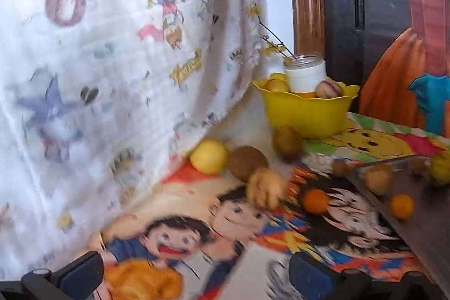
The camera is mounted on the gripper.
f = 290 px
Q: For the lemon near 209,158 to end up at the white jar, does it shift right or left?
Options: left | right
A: right
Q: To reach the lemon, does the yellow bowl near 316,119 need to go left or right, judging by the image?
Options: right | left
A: left
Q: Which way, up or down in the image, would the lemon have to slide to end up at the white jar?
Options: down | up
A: up
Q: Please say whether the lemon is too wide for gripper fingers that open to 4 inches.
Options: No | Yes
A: No
